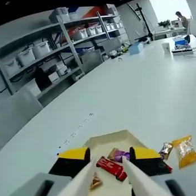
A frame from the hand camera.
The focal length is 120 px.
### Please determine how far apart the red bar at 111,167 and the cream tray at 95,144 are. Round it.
11 centimetres.

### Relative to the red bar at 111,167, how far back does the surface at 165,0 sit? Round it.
295 centimetres.

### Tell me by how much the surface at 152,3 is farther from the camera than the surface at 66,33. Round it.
153 centimetres.

